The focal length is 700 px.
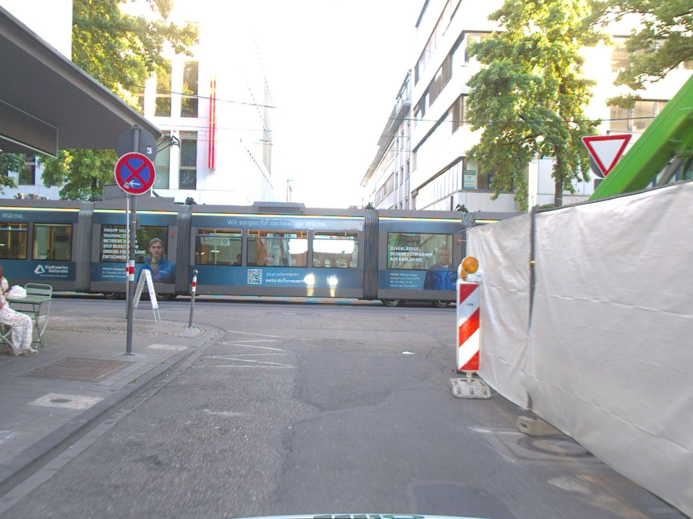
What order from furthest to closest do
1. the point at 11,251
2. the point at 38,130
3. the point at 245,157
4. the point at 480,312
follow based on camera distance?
the point at 245,157 → the point at 11,251 → the point at 38,130 → the point at 480,312

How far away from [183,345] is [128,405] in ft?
15.5

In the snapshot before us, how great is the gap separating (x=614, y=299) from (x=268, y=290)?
20225 millimetres

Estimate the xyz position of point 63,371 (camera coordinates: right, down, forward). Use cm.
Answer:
(-359, 136, 880)

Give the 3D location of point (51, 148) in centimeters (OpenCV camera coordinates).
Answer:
(-510, -184, 1197)

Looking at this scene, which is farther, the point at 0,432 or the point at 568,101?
the point at 568,101

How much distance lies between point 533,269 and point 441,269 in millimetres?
18168

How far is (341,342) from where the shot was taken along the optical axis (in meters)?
13.6

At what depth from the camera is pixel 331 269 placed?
80.4 ft

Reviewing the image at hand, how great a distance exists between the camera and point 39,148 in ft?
37.5

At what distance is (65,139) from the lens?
13.0m

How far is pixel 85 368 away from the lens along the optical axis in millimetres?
9198

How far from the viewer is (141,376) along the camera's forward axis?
893 cm

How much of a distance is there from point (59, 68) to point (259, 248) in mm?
16026

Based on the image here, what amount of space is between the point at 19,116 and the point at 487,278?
751 centimetres

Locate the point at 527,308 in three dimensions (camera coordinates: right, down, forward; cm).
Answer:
(173, 45, 673)

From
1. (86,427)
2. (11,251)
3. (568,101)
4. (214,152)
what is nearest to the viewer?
(86,427)

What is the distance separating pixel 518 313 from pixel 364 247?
17.4 m

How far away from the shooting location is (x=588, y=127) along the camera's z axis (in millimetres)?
30521

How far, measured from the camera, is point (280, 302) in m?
26.8

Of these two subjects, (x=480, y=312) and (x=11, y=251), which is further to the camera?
(x=11, y=251)

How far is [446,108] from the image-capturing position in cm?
3973
